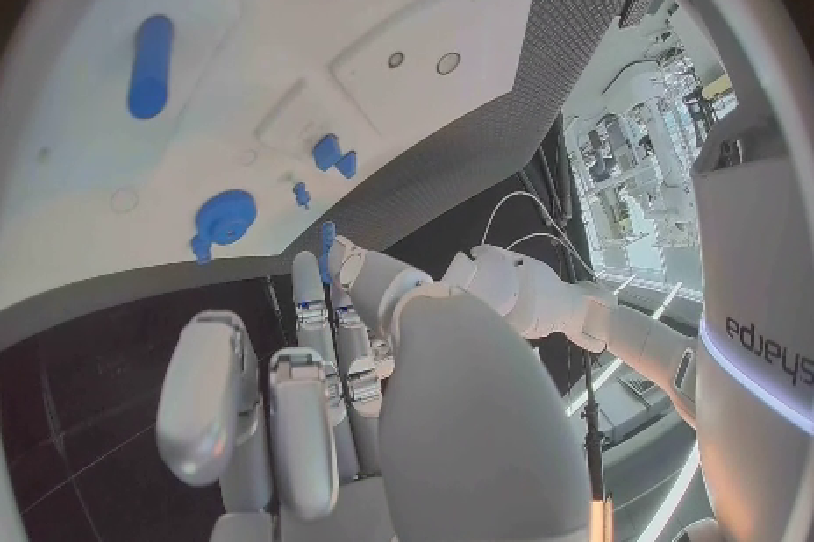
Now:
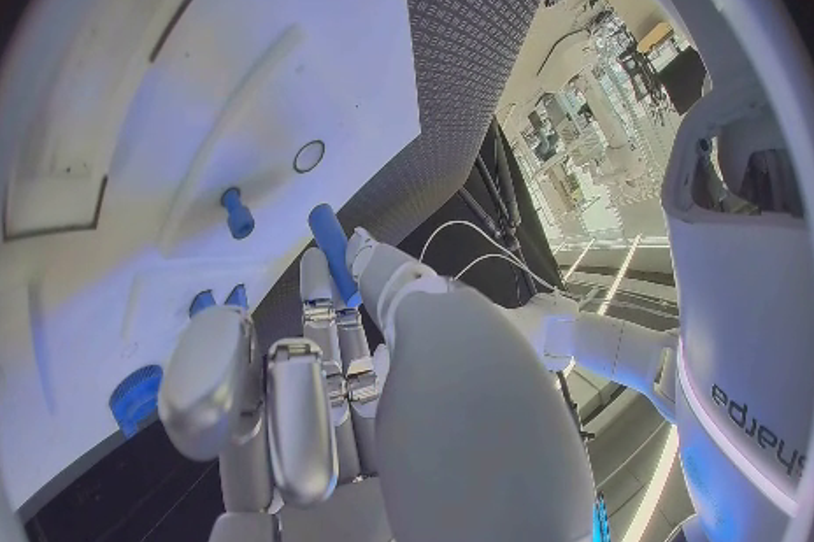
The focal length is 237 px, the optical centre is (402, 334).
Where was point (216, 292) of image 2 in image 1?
[338, 143]
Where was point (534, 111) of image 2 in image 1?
[594, 129]
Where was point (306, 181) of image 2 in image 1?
[435, 84]
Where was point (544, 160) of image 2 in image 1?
[598, 181]
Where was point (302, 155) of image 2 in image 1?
[444, 60]
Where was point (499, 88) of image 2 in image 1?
[571, 82]
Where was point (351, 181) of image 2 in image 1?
[456, 107]
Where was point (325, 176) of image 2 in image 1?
[446, 89]
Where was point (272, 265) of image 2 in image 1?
[377, 153]
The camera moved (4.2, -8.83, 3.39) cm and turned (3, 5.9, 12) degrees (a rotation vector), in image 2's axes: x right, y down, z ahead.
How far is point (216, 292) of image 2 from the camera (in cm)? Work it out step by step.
In image 1: (338, 143)
Lens distortion: too large to triangulate
Depth by eye ≈ 15.4 cm
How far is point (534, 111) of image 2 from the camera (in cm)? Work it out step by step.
In image 1: (594, 129)
Lens distortion: too large to triangulate
Depth by eye ≈ 242.8 cm
